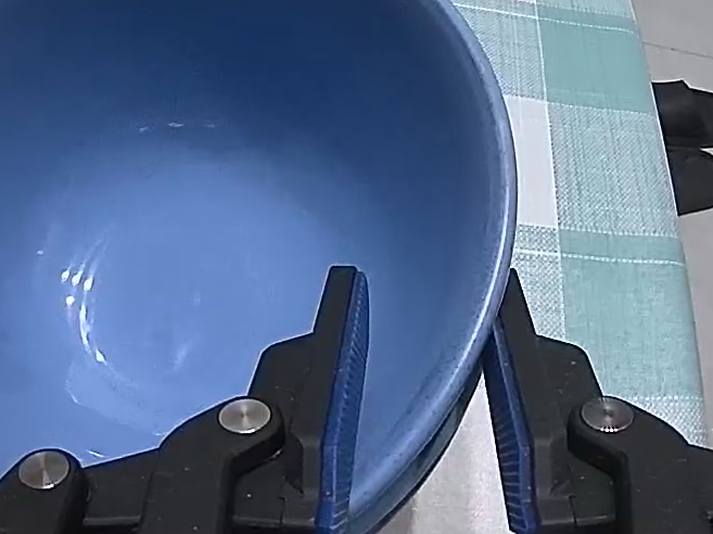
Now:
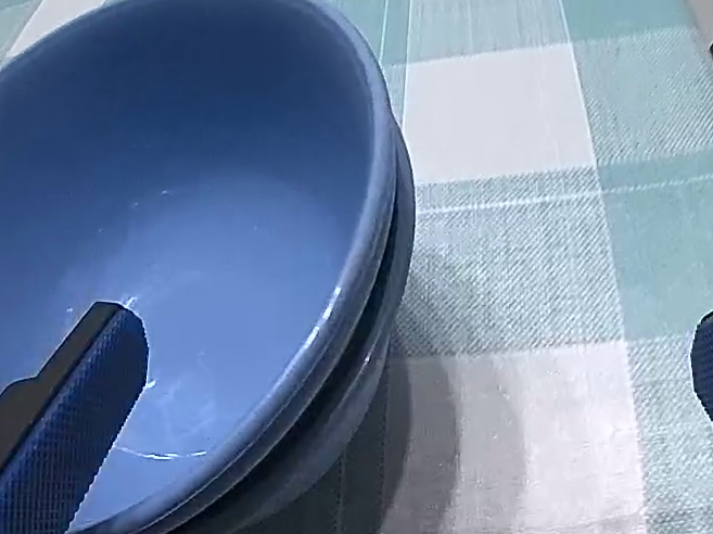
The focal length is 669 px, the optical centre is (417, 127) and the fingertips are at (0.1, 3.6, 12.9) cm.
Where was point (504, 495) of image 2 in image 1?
[451, 512]
